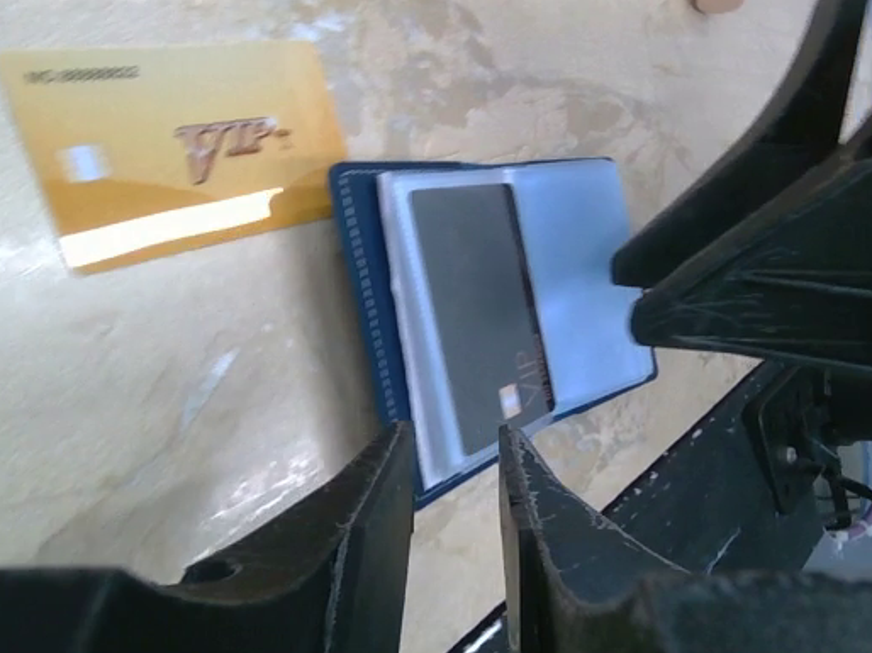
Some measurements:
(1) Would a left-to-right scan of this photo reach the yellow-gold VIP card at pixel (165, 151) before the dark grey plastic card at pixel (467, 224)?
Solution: Yes
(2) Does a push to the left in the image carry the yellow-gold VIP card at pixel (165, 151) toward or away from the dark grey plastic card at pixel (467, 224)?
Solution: Away from
